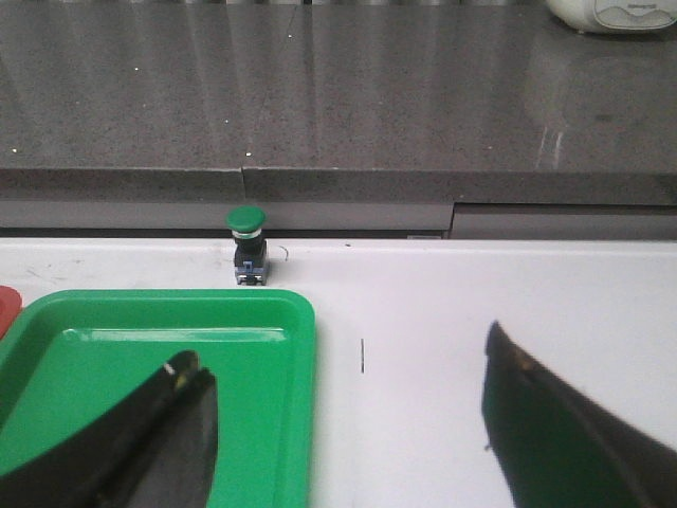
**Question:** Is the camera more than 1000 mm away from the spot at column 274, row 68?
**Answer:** Nope.

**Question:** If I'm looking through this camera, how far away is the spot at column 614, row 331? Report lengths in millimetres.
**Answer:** 482 mm.

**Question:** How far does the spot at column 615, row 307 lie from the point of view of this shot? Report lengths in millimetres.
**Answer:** 506 mm.

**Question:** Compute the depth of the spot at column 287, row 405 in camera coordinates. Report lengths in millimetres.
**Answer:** 404 mm.

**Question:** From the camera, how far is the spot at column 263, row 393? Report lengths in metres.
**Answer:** 0.432 m.

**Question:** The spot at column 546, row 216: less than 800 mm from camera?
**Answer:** Yep.

